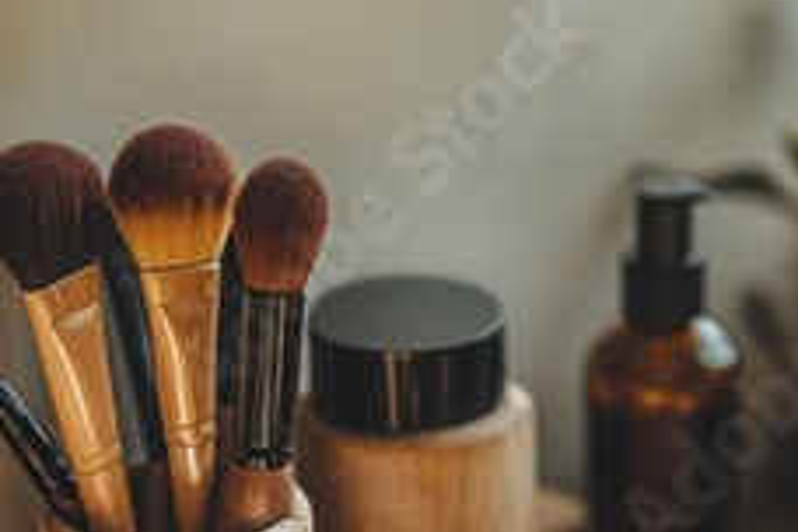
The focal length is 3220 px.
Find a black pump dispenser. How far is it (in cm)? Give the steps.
Position in the image: (663, 257)
Edge pixels: (659, 334), (670, 173)
Apparent size = √((670 − 659)² + (334 − 173)²) = 161 px
Physical size ≈ 5.4 cm
Depth = focal length × physical size / apparent size = 3220 × 5.4 / 161 = 108.0 cm
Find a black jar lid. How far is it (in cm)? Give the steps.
Position in the image: (407, 355)
Edge pixels: (313, 358), (502, 348)
Apparent size = √((502 − 313)² + (358 − 348)²) = 189 px
Physical size ≈ 6.0 cm
Depth = focal length × physical size / apparent size = 3220 × 6.0 / 189 = 102.2 cm
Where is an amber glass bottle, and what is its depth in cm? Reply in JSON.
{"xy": [663, 390], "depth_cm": 109.3}
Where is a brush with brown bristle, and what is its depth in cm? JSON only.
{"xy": [180, 292], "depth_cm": 93.6}
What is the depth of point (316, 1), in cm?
105.3
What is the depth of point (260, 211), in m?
0.919
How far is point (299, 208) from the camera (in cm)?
91.8
